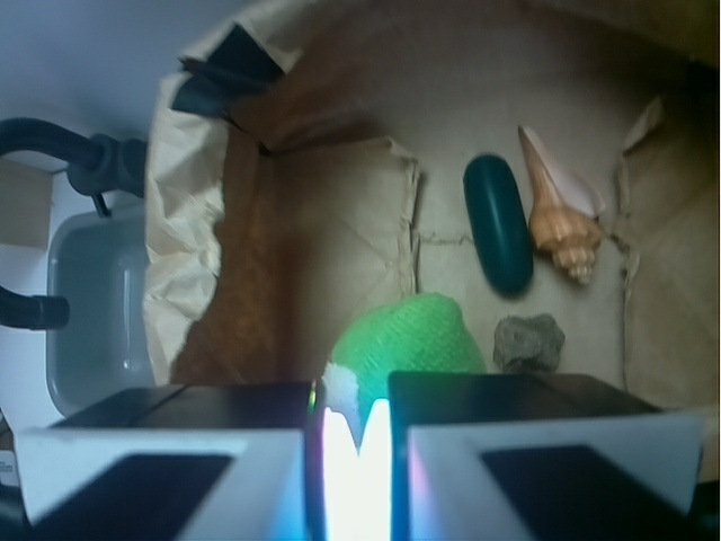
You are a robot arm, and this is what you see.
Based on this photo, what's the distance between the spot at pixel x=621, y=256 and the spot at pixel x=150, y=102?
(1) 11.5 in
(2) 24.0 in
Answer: (1) 11.5 in
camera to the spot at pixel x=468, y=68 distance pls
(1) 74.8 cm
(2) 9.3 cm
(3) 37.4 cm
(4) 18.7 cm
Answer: (4) 18.7 cm
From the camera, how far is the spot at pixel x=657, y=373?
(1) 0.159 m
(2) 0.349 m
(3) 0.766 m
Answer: (1) 0.159 m
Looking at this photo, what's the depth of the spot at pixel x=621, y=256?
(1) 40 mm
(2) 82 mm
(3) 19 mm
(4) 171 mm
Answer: (4) 171 mm
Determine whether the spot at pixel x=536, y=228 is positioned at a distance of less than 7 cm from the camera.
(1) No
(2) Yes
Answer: (1) No
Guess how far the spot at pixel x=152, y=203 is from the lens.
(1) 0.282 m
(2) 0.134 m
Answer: (2) 0.134 m
